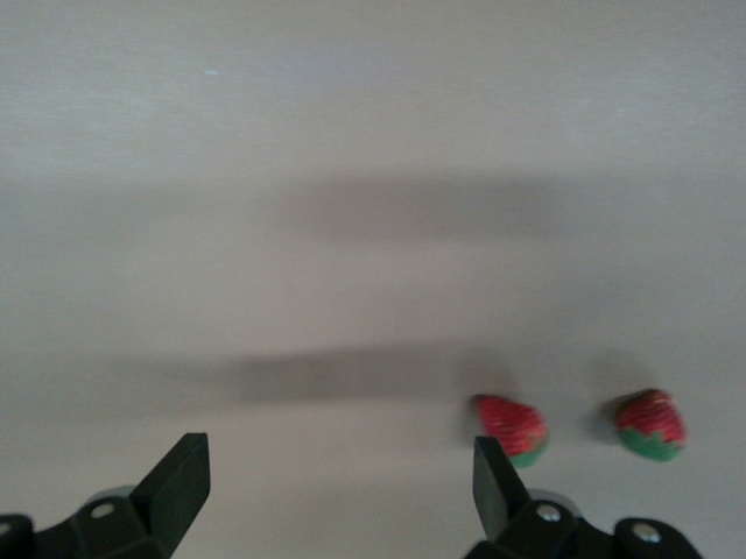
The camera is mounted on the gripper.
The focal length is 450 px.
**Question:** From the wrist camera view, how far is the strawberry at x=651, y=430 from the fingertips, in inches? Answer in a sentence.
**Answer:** The strawberry at x=651, y=430 lies roughly 6.6 in from the fingertips.

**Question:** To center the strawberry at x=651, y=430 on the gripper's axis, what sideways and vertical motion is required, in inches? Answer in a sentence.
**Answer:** The alignment correction needed for the strawberry at x=651, y=430 in the gripper's frame is 6.0 in to the right and 1.0 in down.

